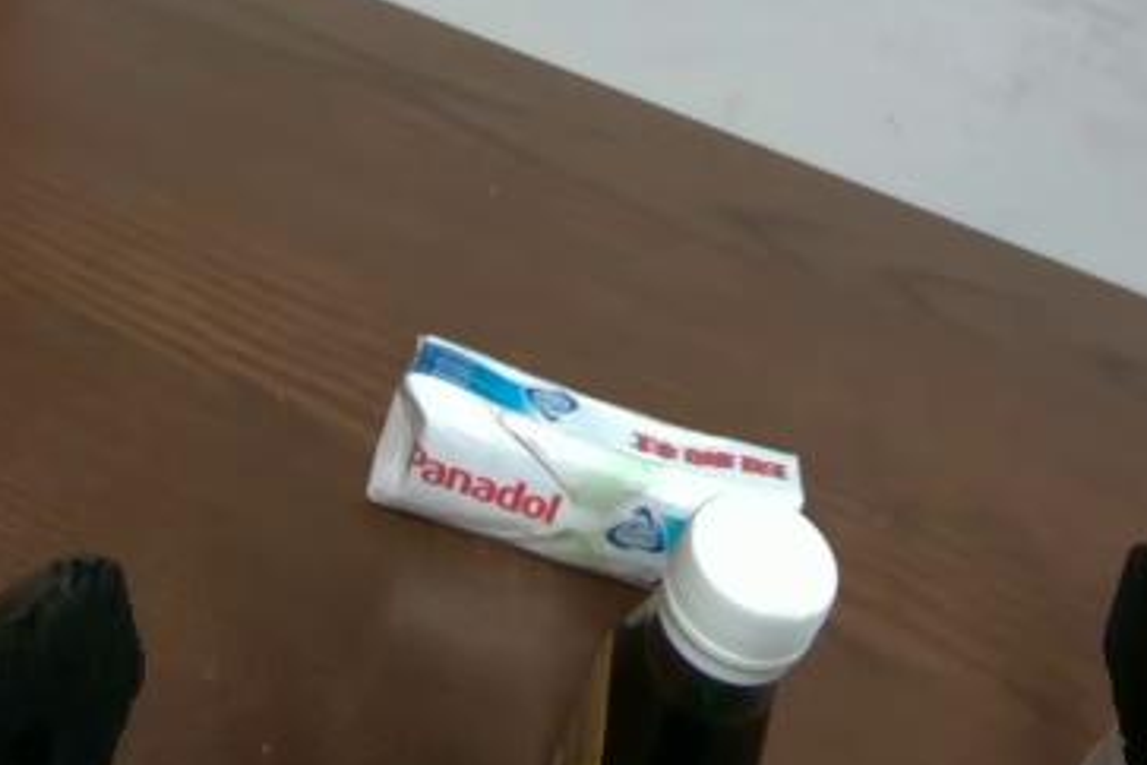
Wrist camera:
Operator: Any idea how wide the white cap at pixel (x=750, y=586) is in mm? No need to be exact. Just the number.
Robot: 28
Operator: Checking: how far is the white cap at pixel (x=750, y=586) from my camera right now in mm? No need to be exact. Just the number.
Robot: 183
